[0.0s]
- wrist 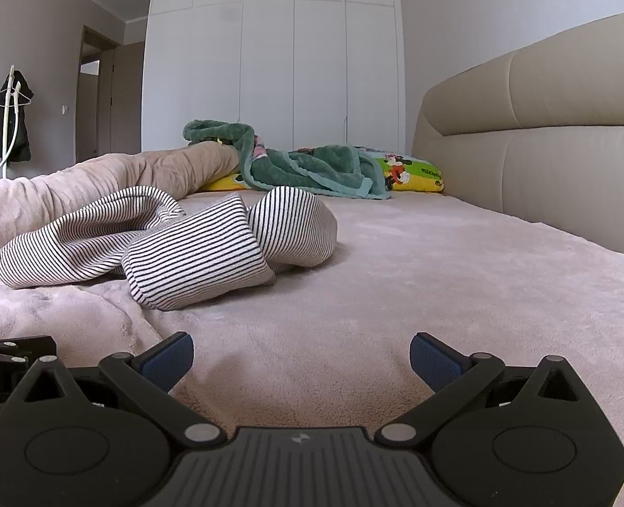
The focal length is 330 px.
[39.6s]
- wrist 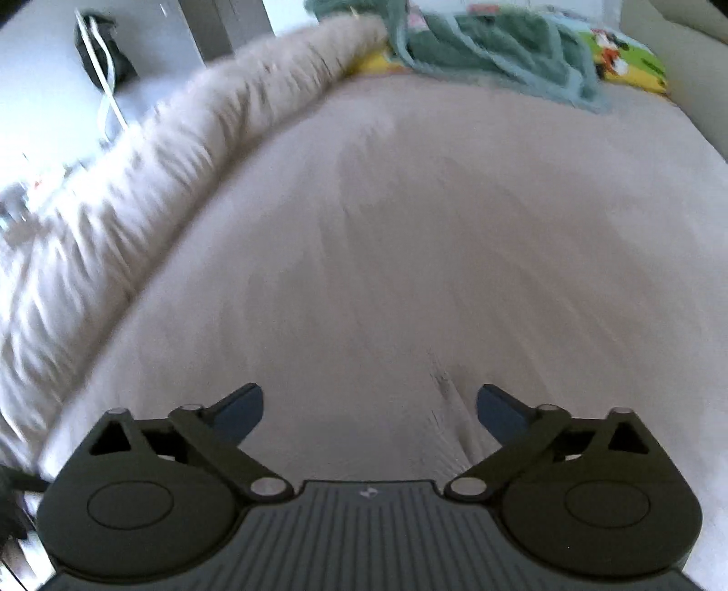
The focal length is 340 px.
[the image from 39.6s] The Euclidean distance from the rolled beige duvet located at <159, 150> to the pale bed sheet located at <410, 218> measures 0.40 m.
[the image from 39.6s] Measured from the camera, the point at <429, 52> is 0.68 m away.
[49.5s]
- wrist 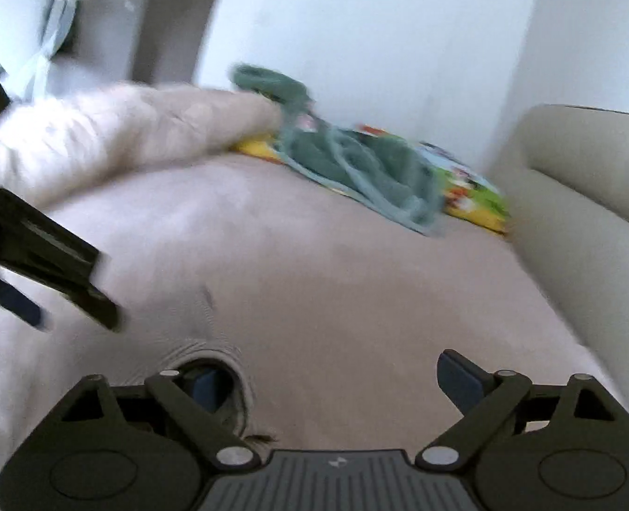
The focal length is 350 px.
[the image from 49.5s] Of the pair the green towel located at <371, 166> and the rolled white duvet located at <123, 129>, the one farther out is the green towel.
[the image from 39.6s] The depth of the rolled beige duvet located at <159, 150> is 0.39 m.
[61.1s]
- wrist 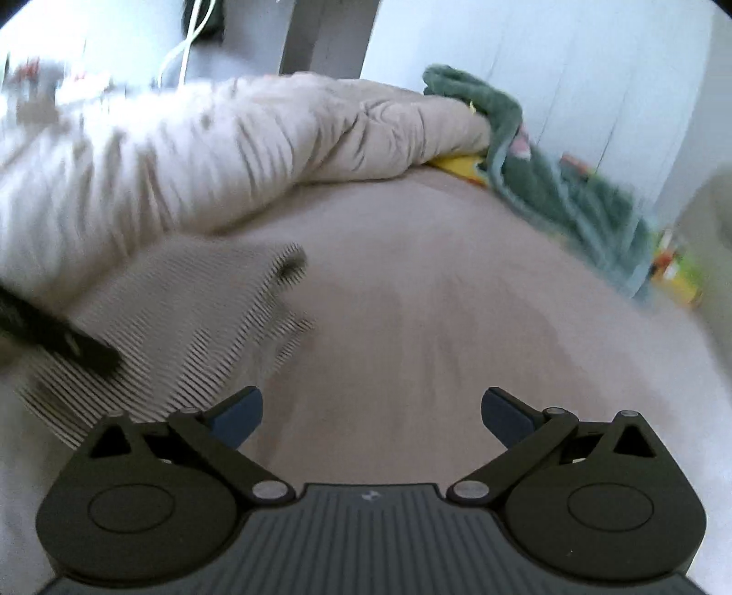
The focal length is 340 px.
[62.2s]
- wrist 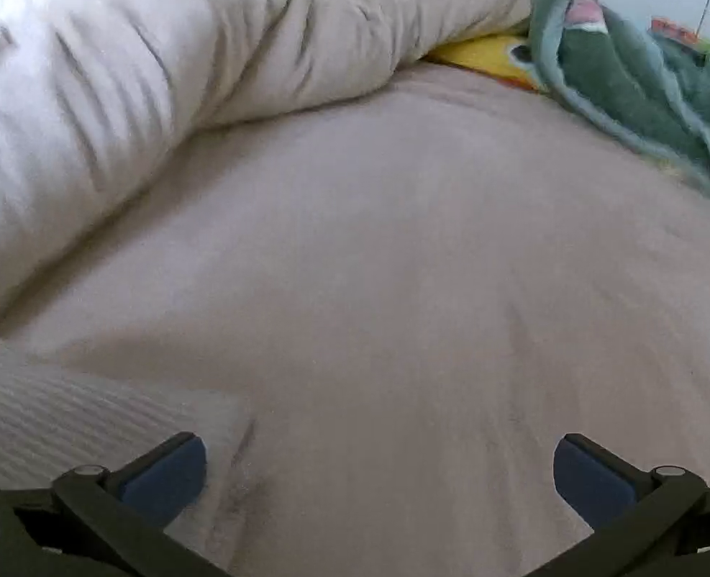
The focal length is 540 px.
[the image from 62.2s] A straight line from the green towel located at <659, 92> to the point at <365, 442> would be 0.68 m long.
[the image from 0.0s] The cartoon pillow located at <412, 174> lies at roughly 1.30 m from the camera.
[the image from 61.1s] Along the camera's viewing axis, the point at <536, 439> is 0.07 m out.
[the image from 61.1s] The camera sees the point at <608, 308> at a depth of 0.52 m.
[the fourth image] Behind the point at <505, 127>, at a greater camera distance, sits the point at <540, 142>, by 0.99 m.
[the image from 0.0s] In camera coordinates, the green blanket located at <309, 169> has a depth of 1.16 m.
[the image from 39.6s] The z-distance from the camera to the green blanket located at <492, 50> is 0.58 m.
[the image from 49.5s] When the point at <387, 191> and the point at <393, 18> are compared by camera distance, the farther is the point at <393, 18>.
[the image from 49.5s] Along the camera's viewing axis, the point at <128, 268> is 0.40 m out.
